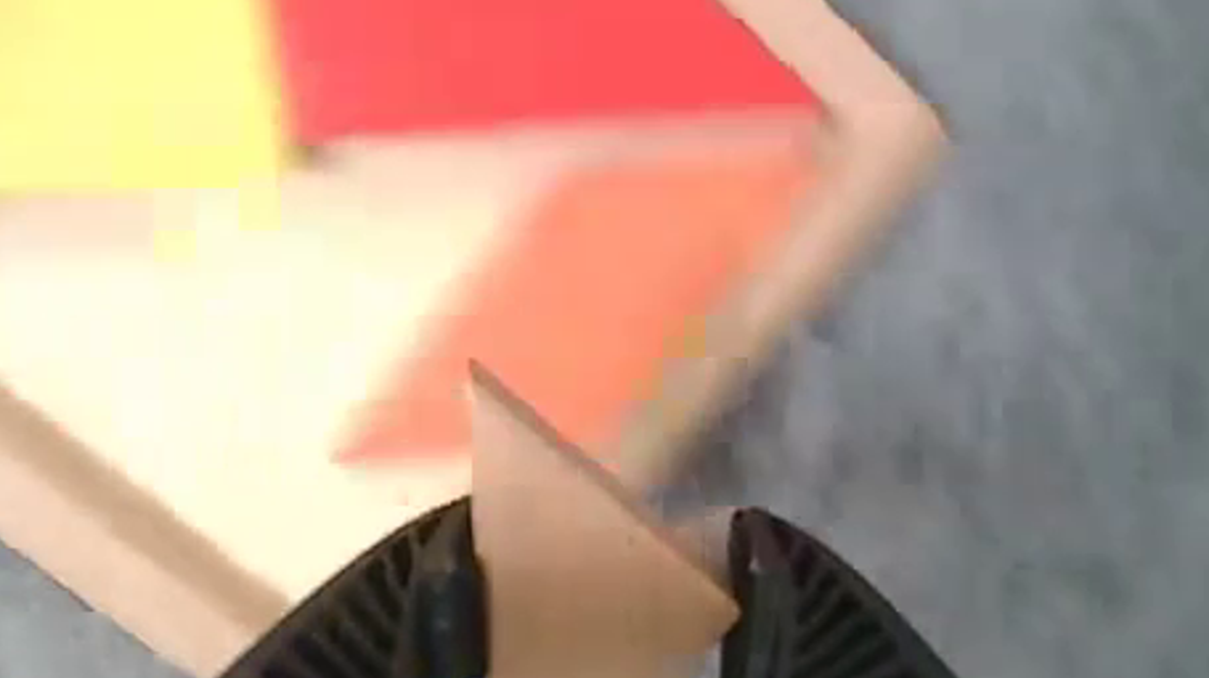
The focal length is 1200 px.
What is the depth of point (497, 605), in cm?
12.0
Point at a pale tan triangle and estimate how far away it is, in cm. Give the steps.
Pixel: (568, 636)
Edge pixels: (485, 601), (728, 588)
Span in the image = sqrt((728 - 485)^2 + (601 - 588)^2) = 243 px
Actual span ≈ 2.5 cm
Depth = focal length * actual span / span in the image = 1200 * 2.5 / 243 = 12.3 cm
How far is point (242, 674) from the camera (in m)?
0.10
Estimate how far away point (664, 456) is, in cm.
16.4
